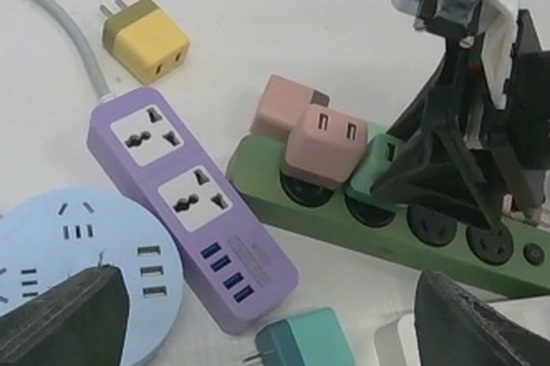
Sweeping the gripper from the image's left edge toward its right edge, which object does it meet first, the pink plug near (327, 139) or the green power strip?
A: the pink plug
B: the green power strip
A
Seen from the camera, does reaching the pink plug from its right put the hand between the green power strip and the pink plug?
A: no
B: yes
B
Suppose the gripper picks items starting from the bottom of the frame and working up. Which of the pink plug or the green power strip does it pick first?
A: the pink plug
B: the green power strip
B
